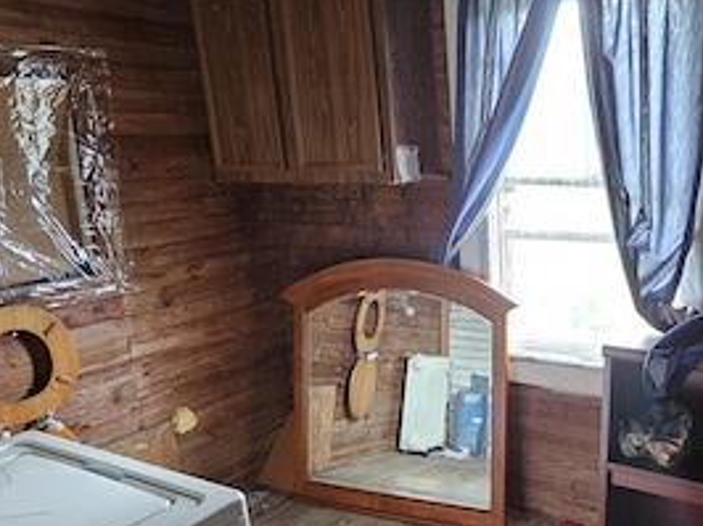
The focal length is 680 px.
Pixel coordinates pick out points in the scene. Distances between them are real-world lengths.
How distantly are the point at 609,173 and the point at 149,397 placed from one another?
1.90m

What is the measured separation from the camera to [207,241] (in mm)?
2989

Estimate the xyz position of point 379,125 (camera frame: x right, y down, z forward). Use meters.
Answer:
(0.13, -0.48, 2.46)

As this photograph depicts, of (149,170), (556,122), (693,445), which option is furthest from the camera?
(149,170)

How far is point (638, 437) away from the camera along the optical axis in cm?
191

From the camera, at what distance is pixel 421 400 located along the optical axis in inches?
109

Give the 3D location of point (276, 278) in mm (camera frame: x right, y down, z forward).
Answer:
(-294, 78, 3260)

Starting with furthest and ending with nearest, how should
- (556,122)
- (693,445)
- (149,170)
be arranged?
(149,170) → (556,122) → (693,445)

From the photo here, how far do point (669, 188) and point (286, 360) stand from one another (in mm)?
1983

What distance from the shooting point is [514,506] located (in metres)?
2.66

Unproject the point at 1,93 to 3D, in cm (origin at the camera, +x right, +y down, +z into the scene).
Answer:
(-99, -50, 236)

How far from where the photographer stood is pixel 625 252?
210cm

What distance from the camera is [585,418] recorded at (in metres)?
2.41

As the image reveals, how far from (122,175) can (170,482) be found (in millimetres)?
1584

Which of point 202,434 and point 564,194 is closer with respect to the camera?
point 564,194

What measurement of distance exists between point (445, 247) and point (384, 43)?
29.2 inches

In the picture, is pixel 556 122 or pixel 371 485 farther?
pixel 371 485

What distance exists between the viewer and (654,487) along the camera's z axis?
185 centimetres

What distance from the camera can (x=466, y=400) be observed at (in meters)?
2.65

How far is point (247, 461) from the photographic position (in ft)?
10.5

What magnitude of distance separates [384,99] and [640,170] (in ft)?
3.02

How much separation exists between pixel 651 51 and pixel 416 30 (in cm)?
88
